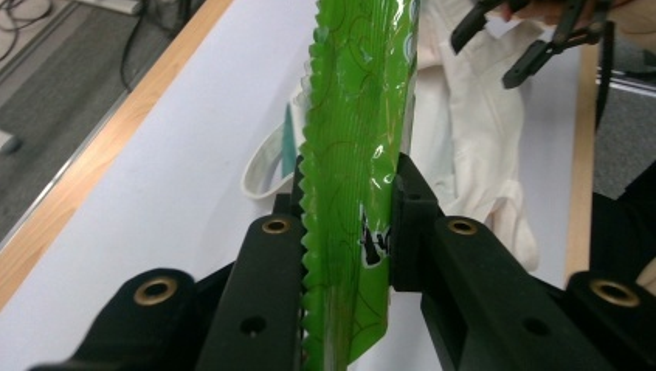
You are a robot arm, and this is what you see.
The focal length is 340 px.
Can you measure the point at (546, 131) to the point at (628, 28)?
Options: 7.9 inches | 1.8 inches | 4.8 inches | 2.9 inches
4.8 inches
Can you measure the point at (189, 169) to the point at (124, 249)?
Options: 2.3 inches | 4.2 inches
4.2 inches
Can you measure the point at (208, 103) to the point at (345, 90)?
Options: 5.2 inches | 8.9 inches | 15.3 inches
15.3 inches
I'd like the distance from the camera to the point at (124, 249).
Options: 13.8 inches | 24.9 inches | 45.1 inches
13.8 inches
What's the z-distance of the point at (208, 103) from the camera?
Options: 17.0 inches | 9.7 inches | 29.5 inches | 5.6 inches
17.0 inches
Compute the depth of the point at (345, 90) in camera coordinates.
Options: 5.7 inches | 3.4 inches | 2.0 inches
3.4 inches
